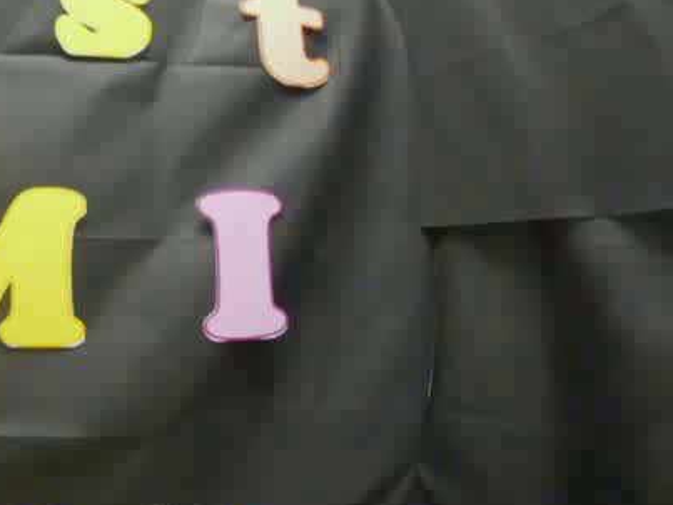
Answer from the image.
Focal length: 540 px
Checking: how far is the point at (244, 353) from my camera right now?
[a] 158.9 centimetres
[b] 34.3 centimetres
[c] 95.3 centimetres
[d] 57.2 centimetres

[c] 95.3 centimetres

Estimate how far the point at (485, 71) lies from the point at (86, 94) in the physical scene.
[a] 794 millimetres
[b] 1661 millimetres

[a] 794 millimetres

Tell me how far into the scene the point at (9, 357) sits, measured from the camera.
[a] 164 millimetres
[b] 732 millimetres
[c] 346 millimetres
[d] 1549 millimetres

[b] 732 millimetres

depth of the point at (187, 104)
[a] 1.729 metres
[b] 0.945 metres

[b] 0.945 metres

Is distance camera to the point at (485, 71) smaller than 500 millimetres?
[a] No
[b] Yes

[a] No

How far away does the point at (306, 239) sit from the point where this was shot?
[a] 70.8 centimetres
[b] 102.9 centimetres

[b] 102.9 centimetres

